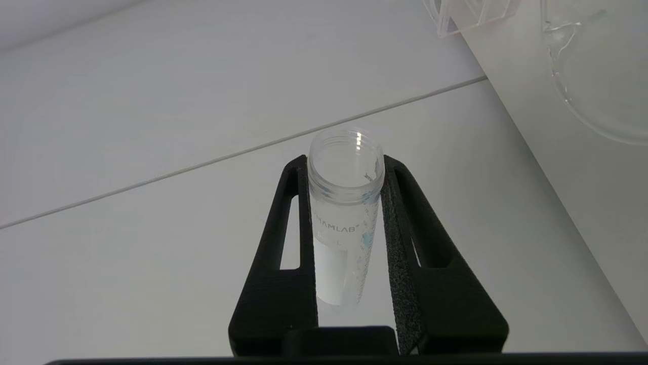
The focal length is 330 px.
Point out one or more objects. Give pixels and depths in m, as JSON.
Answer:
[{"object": "tube", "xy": [343, 202], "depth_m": 0.119}]

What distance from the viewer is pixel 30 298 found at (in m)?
0.467

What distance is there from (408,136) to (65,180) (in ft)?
1.749

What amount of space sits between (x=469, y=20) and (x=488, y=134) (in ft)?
0.473

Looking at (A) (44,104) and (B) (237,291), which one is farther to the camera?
(A) (44,104)

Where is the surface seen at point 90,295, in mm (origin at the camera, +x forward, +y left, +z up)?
(448, 319, -159)

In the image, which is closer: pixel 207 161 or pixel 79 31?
pixel 207 161

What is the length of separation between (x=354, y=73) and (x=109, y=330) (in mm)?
481

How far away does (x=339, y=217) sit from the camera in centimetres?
12.5

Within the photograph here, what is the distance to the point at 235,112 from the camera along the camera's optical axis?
0.490 meters

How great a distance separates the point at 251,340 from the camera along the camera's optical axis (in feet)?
0.214

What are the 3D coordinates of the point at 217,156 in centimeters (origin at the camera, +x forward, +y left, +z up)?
(47.2, 14.9, 3.4)

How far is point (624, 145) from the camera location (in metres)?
0.250

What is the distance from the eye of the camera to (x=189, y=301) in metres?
0.409

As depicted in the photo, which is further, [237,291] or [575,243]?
[237,291]

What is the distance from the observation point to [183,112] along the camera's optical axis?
1.675 feet

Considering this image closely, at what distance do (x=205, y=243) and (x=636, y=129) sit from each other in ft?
1.396

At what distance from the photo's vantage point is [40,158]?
54.2 cm
